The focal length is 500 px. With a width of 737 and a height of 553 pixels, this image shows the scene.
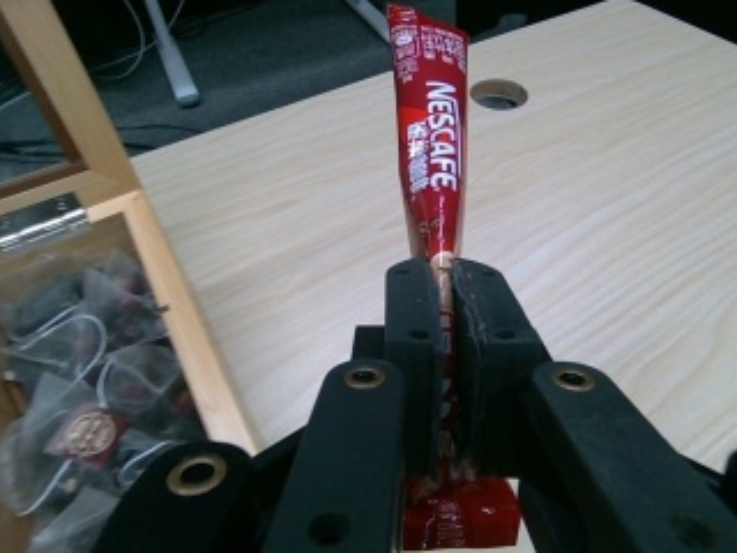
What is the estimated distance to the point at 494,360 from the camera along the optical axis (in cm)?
7.7

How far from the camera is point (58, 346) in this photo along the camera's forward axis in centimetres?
20.9

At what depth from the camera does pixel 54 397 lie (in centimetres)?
19.2

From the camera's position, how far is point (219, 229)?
33.8 cm

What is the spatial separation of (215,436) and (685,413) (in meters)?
0.219

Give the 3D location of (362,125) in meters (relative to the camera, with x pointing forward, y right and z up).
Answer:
(0.407, -0.004, 0.122)

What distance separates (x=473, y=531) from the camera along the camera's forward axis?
0.287 feet

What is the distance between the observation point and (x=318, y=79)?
1.756m

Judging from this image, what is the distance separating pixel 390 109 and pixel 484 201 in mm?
134

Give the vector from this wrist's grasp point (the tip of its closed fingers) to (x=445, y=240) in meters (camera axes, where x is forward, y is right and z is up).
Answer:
(0.001, 0.001, 0.016)

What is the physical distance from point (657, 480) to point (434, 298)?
0.048 meters

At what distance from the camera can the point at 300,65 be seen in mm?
1824

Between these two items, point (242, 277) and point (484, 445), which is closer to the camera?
point (484, 445)

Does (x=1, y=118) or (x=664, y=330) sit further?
(x=1, y=118)

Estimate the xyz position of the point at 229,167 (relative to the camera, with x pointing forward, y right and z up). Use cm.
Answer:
(38.0, -10.3, 8.2)

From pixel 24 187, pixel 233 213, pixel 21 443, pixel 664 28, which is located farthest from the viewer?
pixel 664 28

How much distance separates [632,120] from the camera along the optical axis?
0.394m

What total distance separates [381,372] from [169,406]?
5.79 inches

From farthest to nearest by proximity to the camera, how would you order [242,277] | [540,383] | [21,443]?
[242,277], [21,443], [540,383]

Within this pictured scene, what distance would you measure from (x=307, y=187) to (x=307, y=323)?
4.61 inches

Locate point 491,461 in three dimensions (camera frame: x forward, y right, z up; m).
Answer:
(0.082, 0.021, -0.031)

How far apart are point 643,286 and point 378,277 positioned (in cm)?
15.8

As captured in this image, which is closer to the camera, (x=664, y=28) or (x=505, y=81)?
(x=505, y=81)

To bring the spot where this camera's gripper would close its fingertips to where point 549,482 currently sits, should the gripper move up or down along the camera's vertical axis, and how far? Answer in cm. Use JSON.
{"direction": "down", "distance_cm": 2.1}

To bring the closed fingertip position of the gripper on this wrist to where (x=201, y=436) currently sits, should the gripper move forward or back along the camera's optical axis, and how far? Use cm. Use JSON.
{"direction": "forward", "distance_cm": 7.8}

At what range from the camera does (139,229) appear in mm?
234

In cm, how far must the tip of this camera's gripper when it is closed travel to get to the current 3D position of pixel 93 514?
13.6
